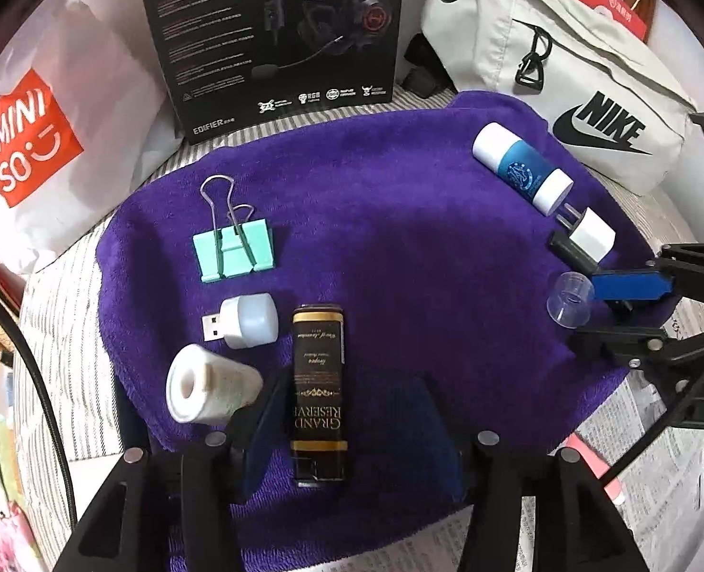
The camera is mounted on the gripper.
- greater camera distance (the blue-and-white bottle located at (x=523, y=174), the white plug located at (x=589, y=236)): The blue-and-white bottle
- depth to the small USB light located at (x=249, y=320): 12 cm
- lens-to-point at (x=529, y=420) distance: 11 cm
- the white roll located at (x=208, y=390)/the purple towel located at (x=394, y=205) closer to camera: The white roll
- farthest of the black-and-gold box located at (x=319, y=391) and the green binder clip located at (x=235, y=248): The green binder clip
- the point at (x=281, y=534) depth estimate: 9 cm
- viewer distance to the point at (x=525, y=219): 17 cm
